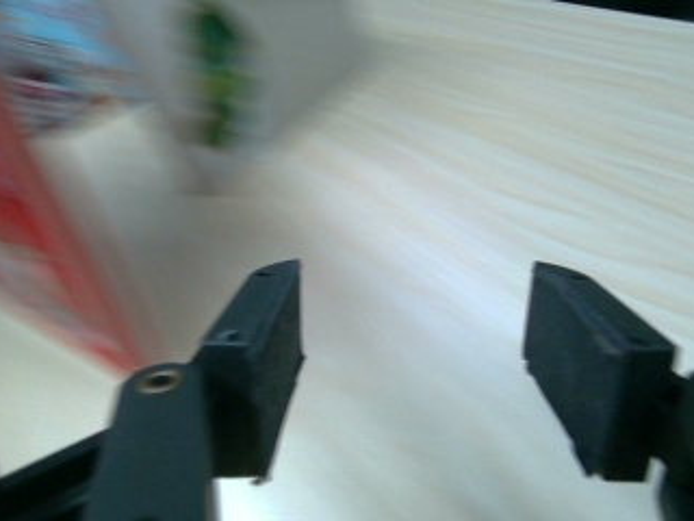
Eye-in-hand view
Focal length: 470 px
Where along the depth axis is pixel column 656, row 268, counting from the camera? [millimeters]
About 206 millimeters.

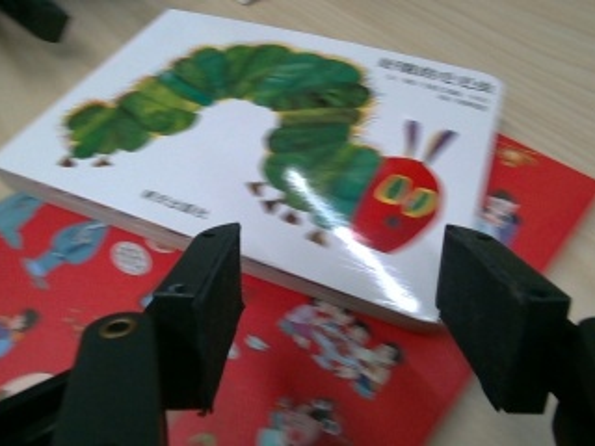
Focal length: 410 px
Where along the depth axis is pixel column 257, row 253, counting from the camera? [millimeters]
About 128 millimeters.

